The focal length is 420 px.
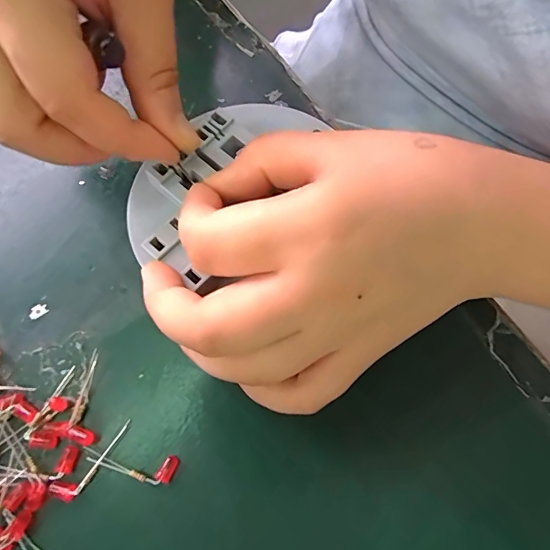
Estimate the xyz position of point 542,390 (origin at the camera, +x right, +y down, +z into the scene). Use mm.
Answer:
(106, 46, 168)

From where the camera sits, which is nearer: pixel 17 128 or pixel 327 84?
pixel 17 128

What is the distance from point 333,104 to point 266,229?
20.6 cm

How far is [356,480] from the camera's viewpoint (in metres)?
0.286

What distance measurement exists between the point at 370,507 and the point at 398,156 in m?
0.224

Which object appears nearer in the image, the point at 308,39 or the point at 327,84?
the point at 327,84

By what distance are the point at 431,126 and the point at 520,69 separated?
0.091m

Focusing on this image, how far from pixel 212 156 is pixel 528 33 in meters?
0.131

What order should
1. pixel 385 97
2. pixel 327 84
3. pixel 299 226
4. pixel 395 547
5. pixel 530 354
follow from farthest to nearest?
pixel 327 84
pixel 385 97
pixel 395 547
pixel 530 354
pixel 299 226

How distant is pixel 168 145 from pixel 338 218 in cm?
7.9

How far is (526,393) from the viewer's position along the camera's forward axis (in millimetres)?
167

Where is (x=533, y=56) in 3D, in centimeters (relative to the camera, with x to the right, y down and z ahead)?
(9.9, -8.4, 16.3)

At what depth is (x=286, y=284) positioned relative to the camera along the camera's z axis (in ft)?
0.416

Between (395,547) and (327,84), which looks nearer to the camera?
(395,547)

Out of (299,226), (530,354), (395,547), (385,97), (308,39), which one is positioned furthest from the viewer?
(308,39)

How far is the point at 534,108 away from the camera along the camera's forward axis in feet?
0.593

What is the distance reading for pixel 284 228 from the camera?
0.125m

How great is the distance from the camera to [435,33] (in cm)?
19.2

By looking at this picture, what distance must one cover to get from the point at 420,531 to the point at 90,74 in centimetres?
26.3

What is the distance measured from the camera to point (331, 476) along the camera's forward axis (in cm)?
30.5

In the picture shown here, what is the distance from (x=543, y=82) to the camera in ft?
0.548

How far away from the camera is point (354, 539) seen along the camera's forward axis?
264 millimetres

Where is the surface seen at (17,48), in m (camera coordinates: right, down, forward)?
(-0.076, -0.067, 0.126)
